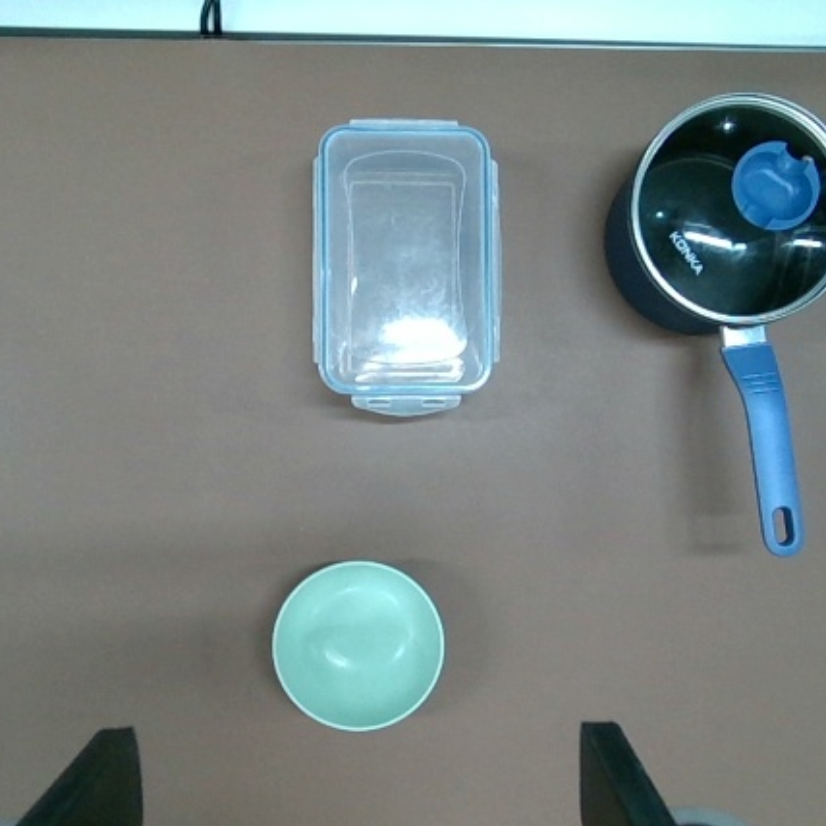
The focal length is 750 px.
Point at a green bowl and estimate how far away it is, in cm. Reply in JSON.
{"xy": [357, 645], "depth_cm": 61.9}
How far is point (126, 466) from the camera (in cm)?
62.2
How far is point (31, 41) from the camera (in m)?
0.617
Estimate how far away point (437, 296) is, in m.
0.613
